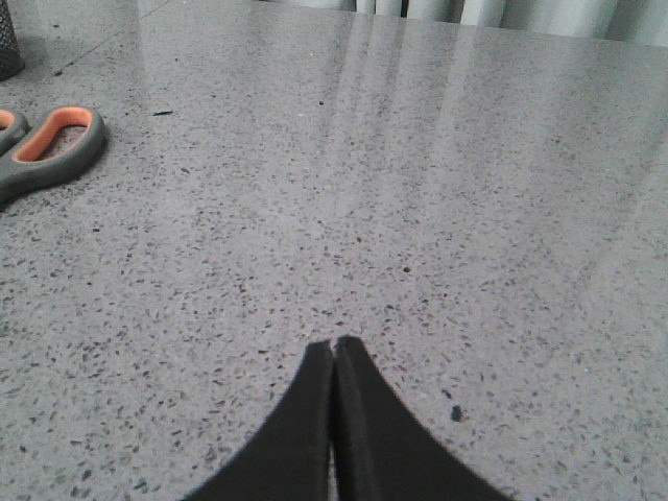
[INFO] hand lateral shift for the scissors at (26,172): left 14.0 cm
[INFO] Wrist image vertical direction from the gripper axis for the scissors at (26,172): up
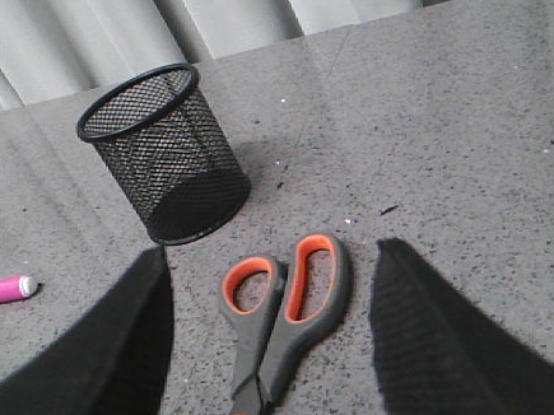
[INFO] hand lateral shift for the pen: left 18.0 cm
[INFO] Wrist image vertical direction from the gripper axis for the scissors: down
